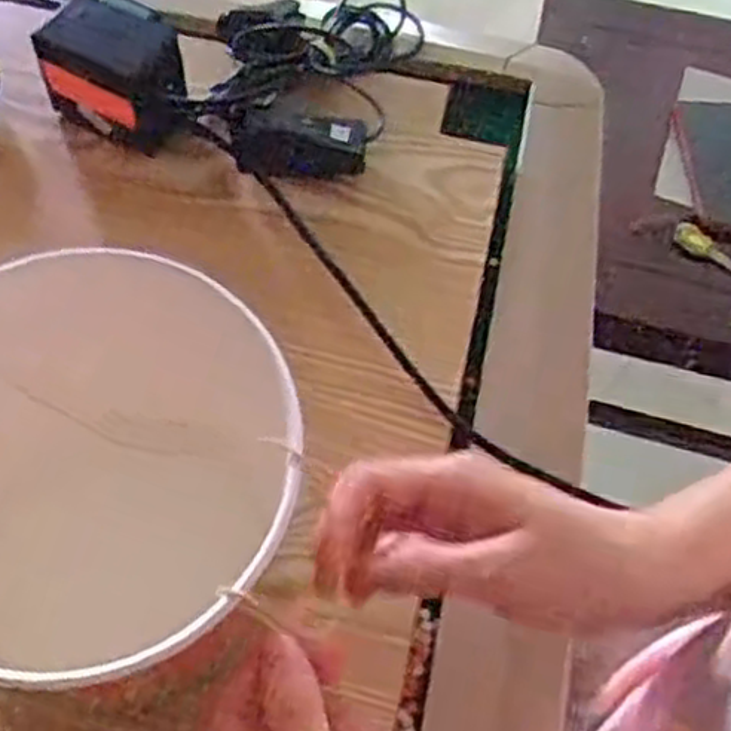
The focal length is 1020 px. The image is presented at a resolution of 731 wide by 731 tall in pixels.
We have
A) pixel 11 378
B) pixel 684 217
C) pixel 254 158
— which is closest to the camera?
pixel 11 378

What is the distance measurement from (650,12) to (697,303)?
1.160 feet

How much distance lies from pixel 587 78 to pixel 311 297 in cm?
24.0

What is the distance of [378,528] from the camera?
1.301ft

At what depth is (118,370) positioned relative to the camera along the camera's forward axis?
1.337 ft

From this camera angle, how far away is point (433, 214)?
1.932ft

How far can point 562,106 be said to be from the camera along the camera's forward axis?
63.6cm

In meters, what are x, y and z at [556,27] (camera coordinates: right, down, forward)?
(0.210, -0.373, 1.099)

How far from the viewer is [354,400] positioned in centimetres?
53.0

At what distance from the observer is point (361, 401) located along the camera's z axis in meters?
0.53

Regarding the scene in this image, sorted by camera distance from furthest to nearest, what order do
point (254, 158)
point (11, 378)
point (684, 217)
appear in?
point (684, 217) → point (254, 158) → point (11, 378)

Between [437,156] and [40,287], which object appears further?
[437,156]

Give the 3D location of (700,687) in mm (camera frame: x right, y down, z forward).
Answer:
(119, 112, 404)

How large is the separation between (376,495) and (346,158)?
0.25 m

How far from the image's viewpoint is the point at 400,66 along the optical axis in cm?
63.9

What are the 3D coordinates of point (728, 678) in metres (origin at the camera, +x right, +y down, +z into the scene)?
(0.123, 0.104, 0.387)

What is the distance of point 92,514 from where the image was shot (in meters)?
0.40

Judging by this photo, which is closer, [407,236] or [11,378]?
[11,378]

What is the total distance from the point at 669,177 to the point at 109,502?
779mm

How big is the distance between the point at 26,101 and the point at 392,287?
260 millimetres

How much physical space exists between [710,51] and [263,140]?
28.43 inches

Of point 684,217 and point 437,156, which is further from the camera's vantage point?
point 684,217

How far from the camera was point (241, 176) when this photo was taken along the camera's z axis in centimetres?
58.5
